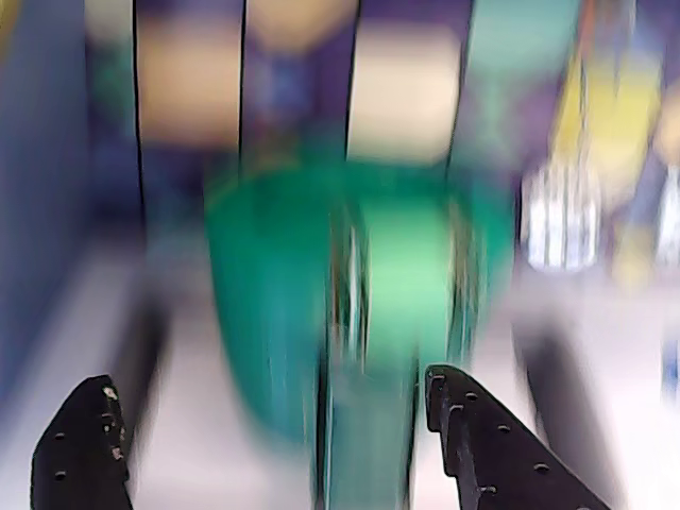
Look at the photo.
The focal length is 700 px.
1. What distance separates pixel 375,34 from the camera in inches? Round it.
14 in.
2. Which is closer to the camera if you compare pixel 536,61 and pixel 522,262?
Pixel 536,61.
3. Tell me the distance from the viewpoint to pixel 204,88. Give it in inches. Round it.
14 in.
